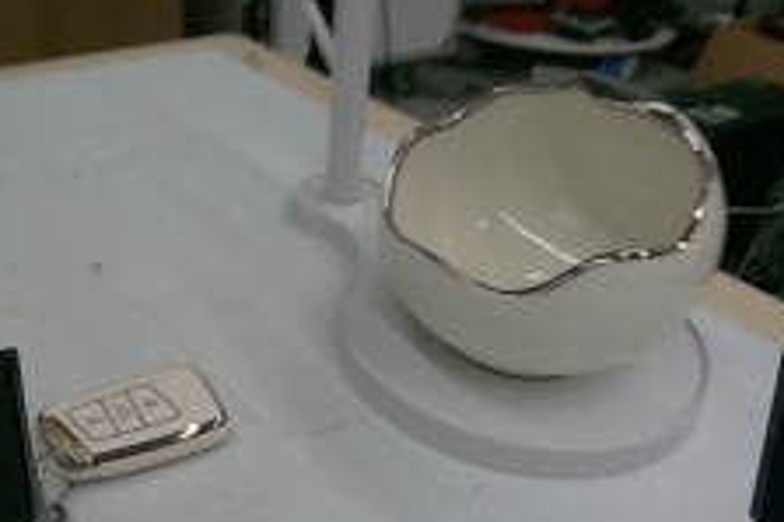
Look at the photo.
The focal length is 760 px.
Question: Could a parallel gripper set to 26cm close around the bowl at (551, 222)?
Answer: Yep.

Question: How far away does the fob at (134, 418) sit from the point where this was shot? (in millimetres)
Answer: About 288mm.

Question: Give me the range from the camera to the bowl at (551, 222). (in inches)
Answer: About 14.0in.

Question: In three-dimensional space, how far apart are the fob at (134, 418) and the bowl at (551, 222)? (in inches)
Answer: About 8.3in.

